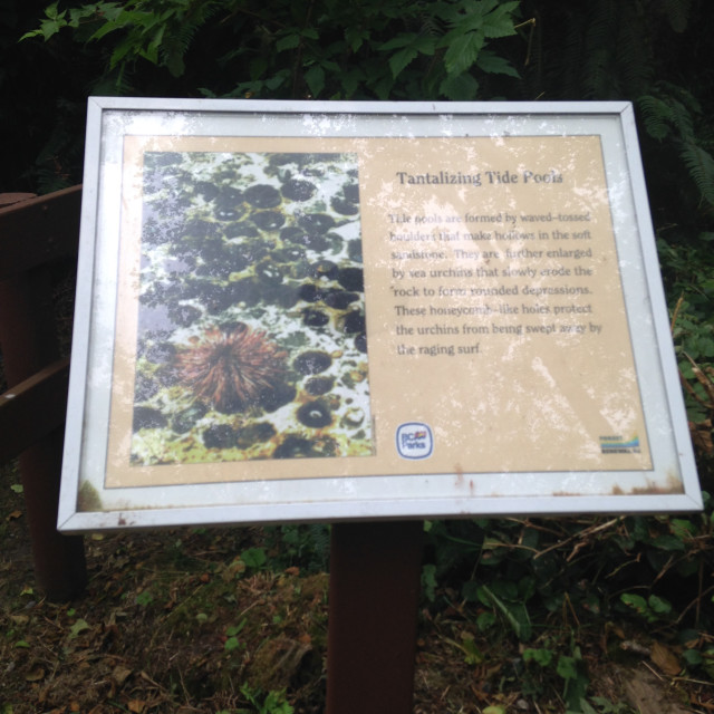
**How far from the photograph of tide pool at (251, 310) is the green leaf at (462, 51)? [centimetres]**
44.8 cm.

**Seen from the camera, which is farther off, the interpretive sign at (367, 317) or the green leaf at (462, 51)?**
The green leaf.

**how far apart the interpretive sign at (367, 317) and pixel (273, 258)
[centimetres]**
12.2 cm.

